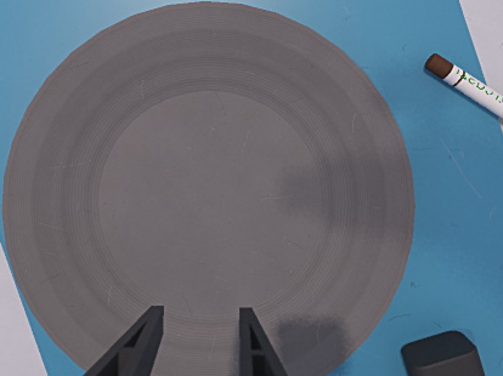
<question>Fingertips to the plate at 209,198: how far?</question>
<answer>Approximately 196 millimeters.</answer>
<question>Left or right: which way must the jaws travel to line up with the charger?</question>
<answer>Right.</answer>
<question>left/right + up/down from the gripper axis to the spot at 403,165</question>
<answer>110 millimeters right; 24 millimeters up.</answer>
